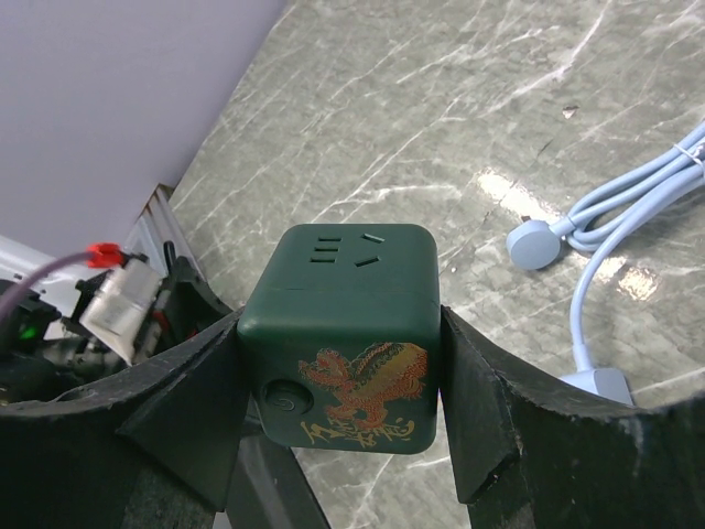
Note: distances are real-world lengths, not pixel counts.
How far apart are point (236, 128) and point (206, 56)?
0.464 ft

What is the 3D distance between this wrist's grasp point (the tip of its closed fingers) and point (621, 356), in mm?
236

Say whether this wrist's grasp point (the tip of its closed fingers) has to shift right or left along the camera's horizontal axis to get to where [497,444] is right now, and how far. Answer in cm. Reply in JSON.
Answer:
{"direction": "right", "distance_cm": 3.0}

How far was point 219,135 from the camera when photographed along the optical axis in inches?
27.45

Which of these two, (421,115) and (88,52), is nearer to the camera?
(421,115)

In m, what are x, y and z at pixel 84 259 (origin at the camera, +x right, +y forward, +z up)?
(-0.199, 0.310, 0.002)

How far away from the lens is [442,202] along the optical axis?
408 mm

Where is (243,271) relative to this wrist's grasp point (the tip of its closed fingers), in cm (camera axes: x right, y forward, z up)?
(-14.9, 42.5, 0.6)

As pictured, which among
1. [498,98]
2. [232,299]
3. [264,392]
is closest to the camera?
[264,392]

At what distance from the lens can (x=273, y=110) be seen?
0.617m

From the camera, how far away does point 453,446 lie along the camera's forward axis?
0.385 feet

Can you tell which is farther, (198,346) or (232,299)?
(232,299)

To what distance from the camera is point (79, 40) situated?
601 mm

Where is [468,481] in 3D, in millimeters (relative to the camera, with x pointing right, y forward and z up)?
(25, 100, -51)

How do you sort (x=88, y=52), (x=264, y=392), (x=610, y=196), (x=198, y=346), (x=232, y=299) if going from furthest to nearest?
(x=88, y=52)
(x=232, y=299)
(x=610, y=196)
(x=264, y=392)
(x=198, y=346)

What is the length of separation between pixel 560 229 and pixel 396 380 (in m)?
0.241

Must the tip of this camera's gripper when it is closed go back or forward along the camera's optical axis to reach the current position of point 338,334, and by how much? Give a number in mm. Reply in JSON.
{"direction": "back", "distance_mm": 37}

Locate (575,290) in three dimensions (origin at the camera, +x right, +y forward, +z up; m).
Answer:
(0.144, 0.289, -0.019)

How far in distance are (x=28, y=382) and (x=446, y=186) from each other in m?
0.370

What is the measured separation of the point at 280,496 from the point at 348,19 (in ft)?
1.882

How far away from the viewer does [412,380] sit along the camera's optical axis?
0.387ft

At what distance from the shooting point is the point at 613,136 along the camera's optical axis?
0.327m

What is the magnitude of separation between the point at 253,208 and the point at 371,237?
1.556ft

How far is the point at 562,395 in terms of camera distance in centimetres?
7.5

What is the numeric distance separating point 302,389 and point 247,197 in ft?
1.705

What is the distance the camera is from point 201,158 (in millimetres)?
717

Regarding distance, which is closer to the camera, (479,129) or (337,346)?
(337,346)
